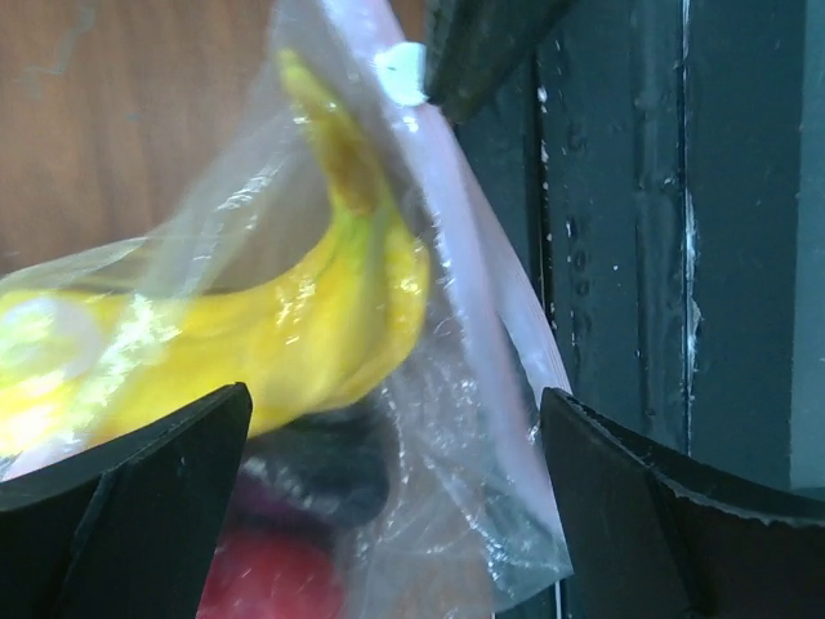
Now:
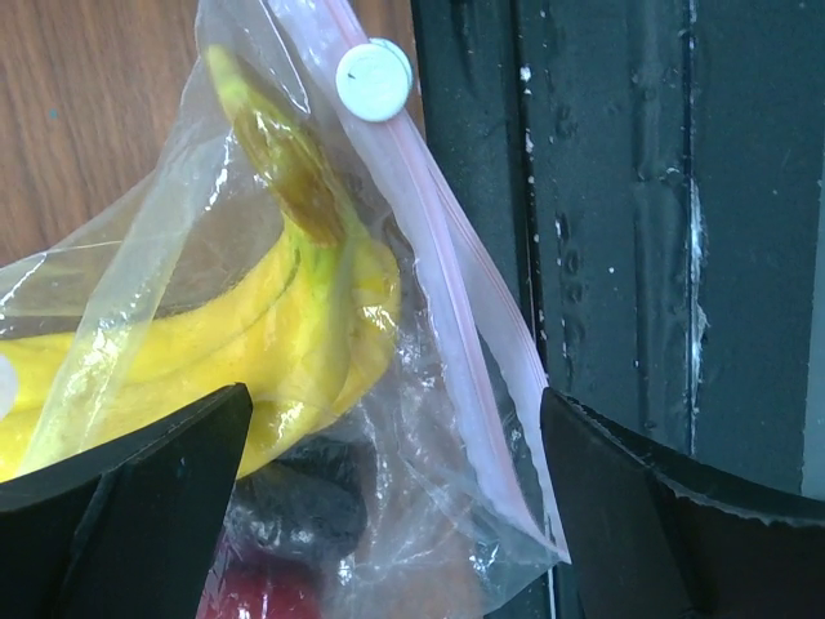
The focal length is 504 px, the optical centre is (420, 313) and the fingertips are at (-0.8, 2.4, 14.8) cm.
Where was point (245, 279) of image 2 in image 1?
[293, 267]
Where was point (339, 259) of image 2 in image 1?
[372, 227]
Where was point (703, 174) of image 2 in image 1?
[695, 185]
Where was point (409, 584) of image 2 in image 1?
[424, 572]
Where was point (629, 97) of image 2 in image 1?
[631, 117]
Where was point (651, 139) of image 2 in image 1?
[650, 154]
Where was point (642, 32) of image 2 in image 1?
[642, 64]
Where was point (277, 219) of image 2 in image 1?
[325, 211]
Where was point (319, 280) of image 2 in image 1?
[353, 251]
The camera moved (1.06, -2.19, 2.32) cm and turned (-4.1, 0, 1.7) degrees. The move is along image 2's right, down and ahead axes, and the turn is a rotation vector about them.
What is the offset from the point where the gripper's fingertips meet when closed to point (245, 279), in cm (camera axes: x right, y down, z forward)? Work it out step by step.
Match in image 1: (293, 267)
Lens distortion: small
Corrected for the turn = (293, 267) rotated by (4.1, 0, -1.7) degrees = (290, 234)
Shift in x = 290 - 245 = 45 px
Pixels from centre = 290 - 420 = -130 px
Depth = (focal length · move right - pixels from centre · move ahead) / shift = (504 · 1.06 - (-130) · 2.32) / 45 = (534.24 - (-301.6)) / 45 = 835.84 / 45 = 18.6 cm
Right of the camera = (x - centre x) · depth / focal length = (245 - 420) · 18.6 / 504 = -6.5 cm
Down from the camera = (y - centre y) · depth / focal length = (279 - 313) · 18.6 / 504 = -1.3 cm
Offset = (right, down, depth) - fingertips = (-6.5, -1.3, 18.6) - (-0.8, 2.4, 14.8) = (-5.7, -3.7, 3.8) cm
If I closed now, would that point be between the fingertips? no
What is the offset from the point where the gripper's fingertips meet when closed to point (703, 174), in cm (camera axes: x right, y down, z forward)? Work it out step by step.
Match in image 1: (695, 185)
Lens distortion: small
Corrected for the turn = (695, 185) rotated by (4.1, 0, -1.7) degrees = (696, 137)
Shift in y = 137 - 174 = -37 px
Pixels from centre = 137 - 313 = -176 px
Depth = (focal length · move down - pixels from centre · move ahead) / shift = (504 · (-2.19) - (-176) · 2.32) / (-37) = (-1103.76 - (-408.32)) / (-37) = -695.44 / (-37) = 18.8 cm
Right of the camera = (x - centre x) · depth / focal length = (703 - 420) · 18.8 / 504 = 10.6 cm
Down from the camera = (y - centre y) · depth / focal length = (174 - 313) · 18.8 / 504 = -5.2 cm
Offset = (right, down, depth) - fingertips = (10.6, -5.2, 18.8) - (-0.8, 2.4, 14.8) = (11.4, -7.6, 4.0) cm
If I closed now, would that point be between the fingertips? no
